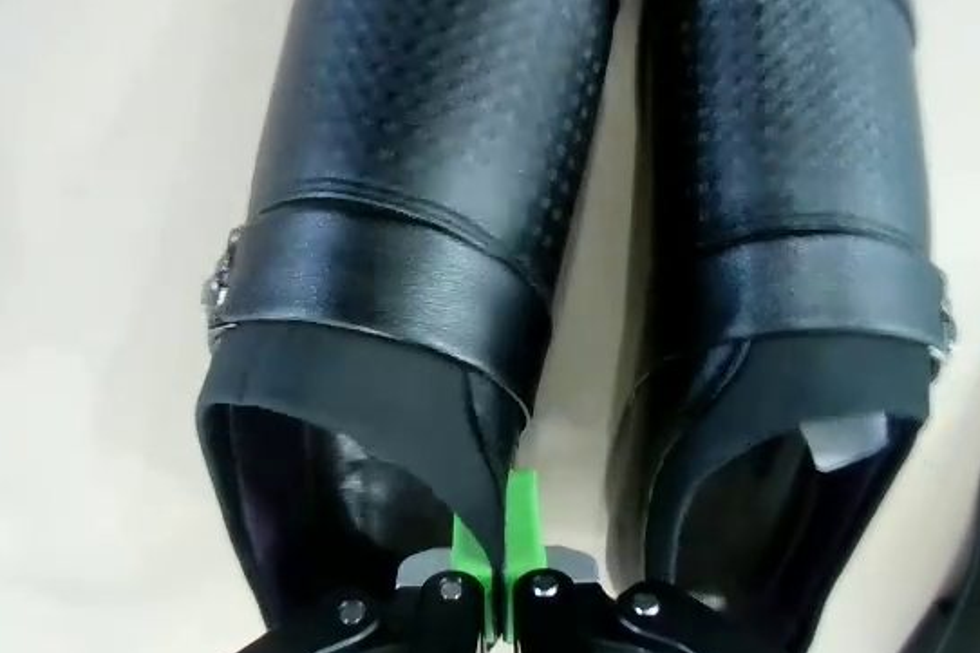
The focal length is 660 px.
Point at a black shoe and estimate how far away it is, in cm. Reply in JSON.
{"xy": [384, 286], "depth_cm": 10.7}
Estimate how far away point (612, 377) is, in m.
0.225
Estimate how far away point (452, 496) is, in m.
0.108
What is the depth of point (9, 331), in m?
0.216
